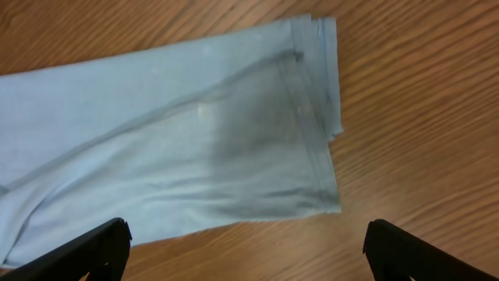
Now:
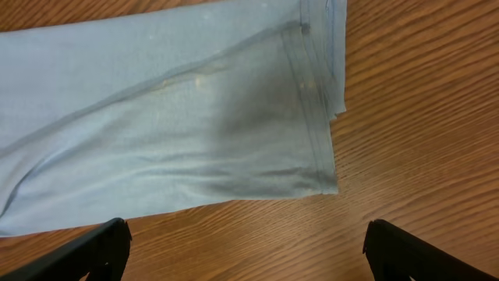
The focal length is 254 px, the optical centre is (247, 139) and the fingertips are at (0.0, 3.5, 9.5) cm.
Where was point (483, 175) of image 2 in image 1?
[484, 187]
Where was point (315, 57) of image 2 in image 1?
[310, 82]
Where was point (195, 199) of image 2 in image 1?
[201, 222]
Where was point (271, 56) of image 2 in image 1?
[268, 83]
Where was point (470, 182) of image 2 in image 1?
[473, 194]
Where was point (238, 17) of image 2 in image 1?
[236, 49]
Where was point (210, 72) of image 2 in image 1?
[210, 100]
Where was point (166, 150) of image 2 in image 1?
[172, 176]
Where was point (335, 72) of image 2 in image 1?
[330, 95]
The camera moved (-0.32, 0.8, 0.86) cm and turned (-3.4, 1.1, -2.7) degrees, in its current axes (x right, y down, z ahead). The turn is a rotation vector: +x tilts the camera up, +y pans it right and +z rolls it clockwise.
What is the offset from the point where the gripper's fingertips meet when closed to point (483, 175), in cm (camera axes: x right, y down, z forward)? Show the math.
Same point in image 1: (484, 187)
Lens distortion: small
Corrected for the turn = (484, 187) rotated by (3.4, -1.1, 2.7) degrees = (471, 182)
Shift in x = 471 - 483 = -12 px
Pixels from centre = 471 - 247 = 224 px
Depth = (focal length * move right - pixels from centre * move ahead) / shift = (254 * (-0.32) - 224 * 0.86) / (-12) = (-81.28 - 192.64) / (-12) = -273.92 / (-12) = 22.8 cm
Right of the camera ≈ 21.5 cm
Down from the camera ≈ 3.3 cm
From the fingertips = (right, down, depth) - fingertips = (21.5, 3.3, 22.8) - (0.0, 3.5, 9.5) = (21.5, -0.2, 13.3) cm
Is that point where the fingertips would close? no
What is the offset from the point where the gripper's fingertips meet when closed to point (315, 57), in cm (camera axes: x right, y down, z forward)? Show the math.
Same point in image 1: (310, 82)
Lens distortion: small
Corrected for the turn = (310, 82) rotated by (3.4, -1.1, 2.7) degrees = (309, 69)
Shift in y = 69 - 57 = 12 px
Pixels from centre = 69 - 139 = -70 px
Depth = (focal length * move down - pixels from centre * move ahead) / shift = (254 * 0.8 - (-70) * 0.86) / 12 = (203.2 - (-60.2)) / 12 = 263.4 / 12 = 21.9 cm
Right of the camera = (x - centre x) * depth / focal length = (315 - 247) * 21.9 / 254 = 5.9 cm
Down from the camera = (y - centre y) * depth / focal length = (57 - 139) * 21.9 / 254 = -7.1 cm
From the fingertips = (right, down, depth) - fingertips = (5.9, -7.1, 21.9) - (0.0, 3.5, 9.5) = (5.9, -10.6, 12.4) cm
Is that point where the fingertips would close? no
